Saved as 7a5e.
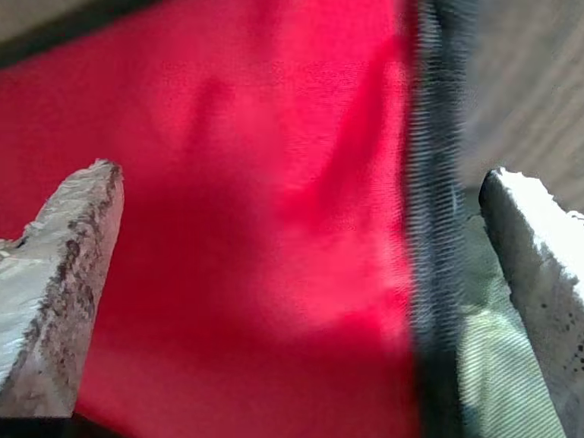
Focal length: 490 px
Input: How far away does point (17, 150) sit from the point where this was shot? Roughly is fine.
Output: 260 mm.
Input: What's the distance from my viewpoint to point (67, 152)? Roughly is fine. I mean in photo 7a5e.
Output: 246 mm.
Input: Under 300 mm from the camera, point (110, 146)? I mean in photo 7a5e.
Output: Yes.
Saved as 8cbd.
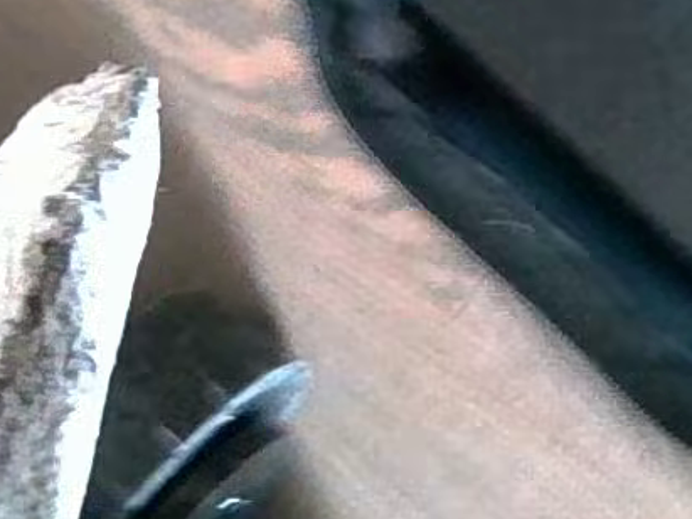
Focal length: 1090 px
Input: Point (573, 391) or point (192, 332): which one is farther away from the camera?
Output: Point (192, 332).
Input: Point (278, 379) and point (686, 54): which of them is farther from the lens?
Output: Point (278, 379).
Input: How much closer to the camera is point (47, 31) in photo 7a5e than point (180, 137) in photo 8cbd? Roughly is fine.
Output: 263 mm.
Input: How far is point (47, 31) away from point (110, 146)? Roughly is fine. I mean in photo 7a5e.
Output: 60 mm.
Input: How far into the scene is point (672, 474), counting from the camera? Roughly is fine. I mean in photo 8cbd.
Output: 378 mm.
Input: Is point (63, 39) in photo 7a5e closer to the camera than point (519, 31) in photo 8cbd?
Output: Yes.
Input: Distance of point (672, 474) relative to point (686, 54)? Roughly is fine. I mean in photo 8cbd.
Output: 150 mm.
